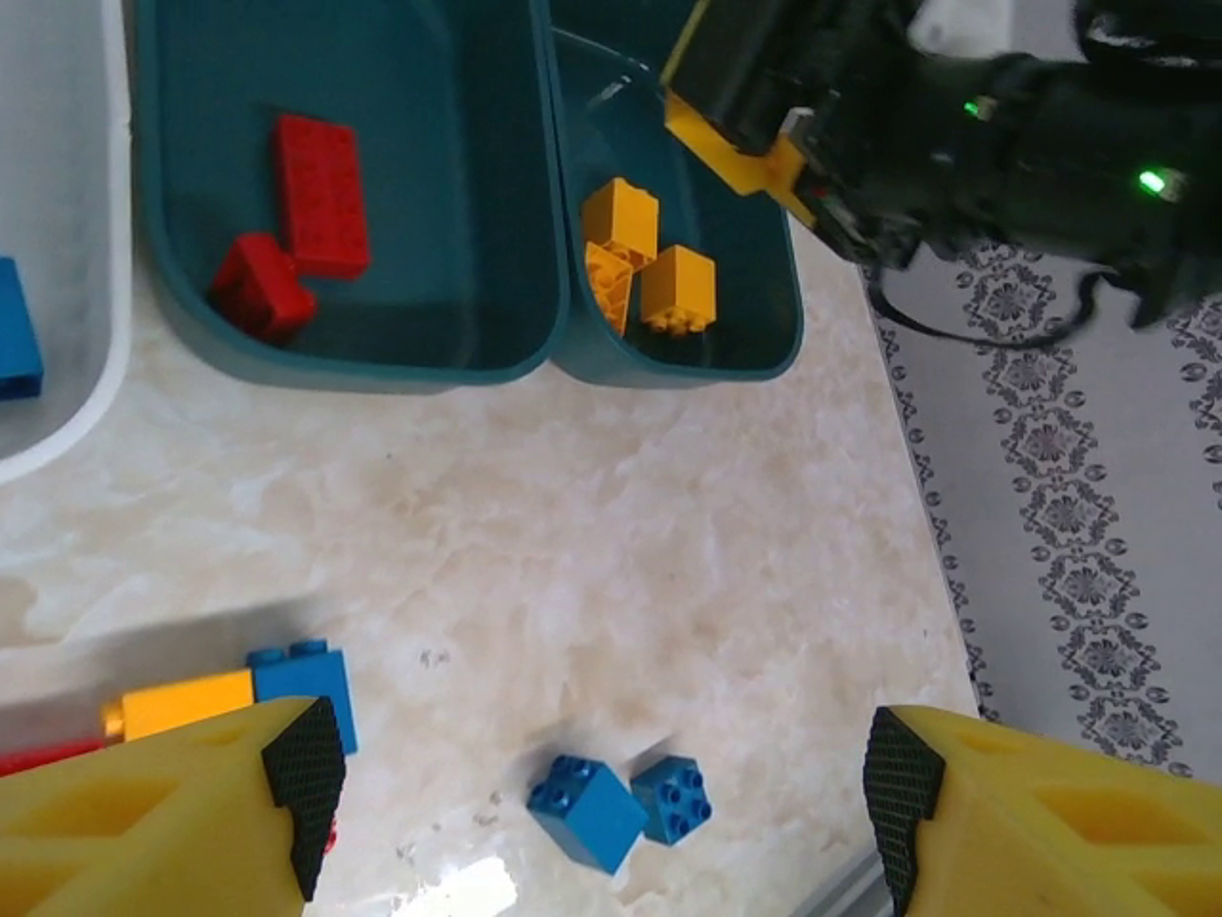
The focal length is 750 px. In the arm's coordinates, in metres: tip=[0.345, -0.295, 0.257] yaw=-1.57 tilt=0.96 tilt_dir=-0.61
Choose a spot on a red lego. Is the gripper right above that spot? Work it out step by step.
Red lego: pixel (316, 151)
Going straight down, the gripper lands at: (210, 701)
Offset right in the image ≈ 0.011 m
Offset up in the image ≈ 0.223 m
Image right, in the arm's axes = (cos(yaw), sin(yaw)) = (cos(-1.57), sin(-1.57)) = (0.001, -1.000)
Image up, in the arm's axes = (-sin(yaw), cos(yaw)) = (1.000, 0.001)
Move = offset right × image right + offset up × image up = 0.011 × (0.001, -1.000) + 0.223 × (1.000, 0.001) = (0.223, -0.011) m
Target = tip + move = (0.345, -0.295) + (0.223, -0.011) = (0.568, -0.306) m
Length of the move = √(0.223² + (-0.011)²) = 0.223 m
Lined up (within 0.02 m)? 0.223 ≥ 0.02, so no
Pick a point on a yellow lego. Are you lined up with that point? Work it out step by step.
Yellow lego: pixel (680, 281)
Going straight down, the gripper lands at: (210, 701)
Offset right in the image ≈ 0.213 m
Offset up in the image ≈ 0.228 m
Image right, in the arm's axes = (cos(yaw), sin(yaw)) = (cos(-1.57), sin(-1.57)) = (0.001, -1.000)
Image up, in the arm's axes = (-sin(yaw), cos(yaw)) = (1.000, 0.001)
Move = offset right × image right + offset up × image up = 0.213 × (0.001, -1.000) + 0.228 × (1.000, 0.001) = (0.228, -0.213) m
Target = tip + move = (0.345, -0.295) + (0.228, -0.213) = (0.573, -0.508) m
Length of the move = √(0.228² + (-0.213)²) = 0.312 m
Lined up (within 0.02 m)? 0.312 ≥ 0.02, so no
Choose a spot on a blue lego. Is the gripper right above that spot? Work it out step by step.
Blue lego: pixel (583, 807)
Going straight down, the gripper lands at: (210, 701)
Offset right in the image ≈ 0.157 m
Offset up in the image ≈ -0.045 m
Image right, in the arm's axes = (cos(yaw), sin(yaw)) = (cos(-1.57), sin(-1.57)) = (0.001, -1.000)
Image up, in the arm's axes = (-sin(yaw), cos(yaw)) = (1.000, 0.001)
Move = offset right × image right + offset up × image up = 0.157 × (0.001, -1.000) + (-0.045) × (1.000, 0.001) = (-0.045, -0.157) m
Target = tip + move = (0.345, -0.295) + (-0.045, -0.157) = (0.300, -0.452) m
Length of the move = √((-0.045)² + (-0.157)²) = 0.163 m
Lined up (within 0.02 m)? 0.163 ≥ 0.02, so no
